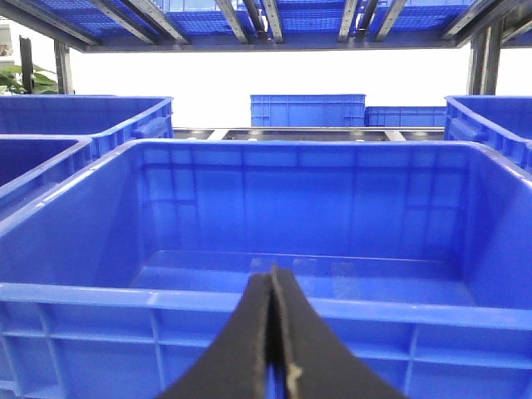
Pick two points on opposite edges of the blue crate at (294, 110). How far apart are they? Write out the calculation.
Real size ≈ 41.7 cm
Opposite edges: (251, 111), (363, 110)
Size in pixels = √((363 − 251)² + (111 − 110)²) = 112 px
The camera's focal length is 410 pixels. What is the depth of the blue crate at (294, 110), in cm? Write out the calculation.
Distance = focal length × real size / size in pixels = 410 × 41.7 / 112 = 152.7 cm
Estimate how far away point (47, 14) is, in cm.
175.0
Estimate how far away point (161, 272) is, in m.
0.524
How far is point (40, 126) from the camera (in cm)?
88.4
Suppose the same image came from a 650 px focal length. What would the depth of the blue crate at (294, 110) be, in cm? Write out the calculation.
Distance = focal length × real size / size in pixels = 650 × 41.7 / 112 = 242.0 cm
